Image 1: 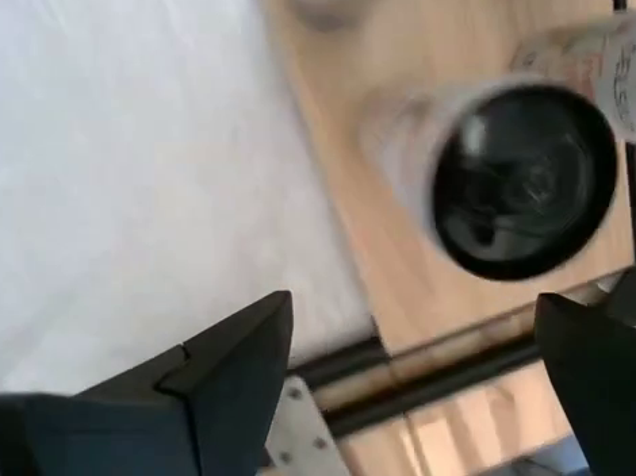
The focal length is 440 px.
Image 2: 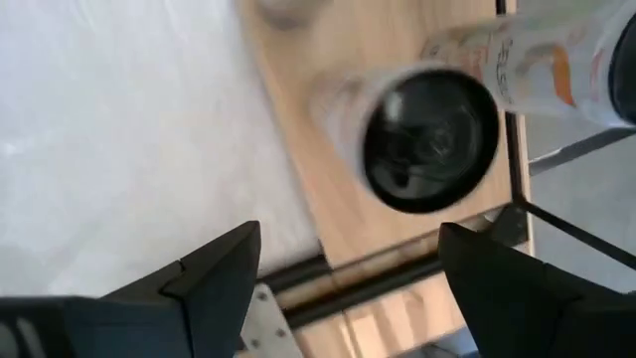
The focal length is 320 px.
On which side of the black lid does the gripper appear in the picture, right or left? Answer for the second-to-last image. Left
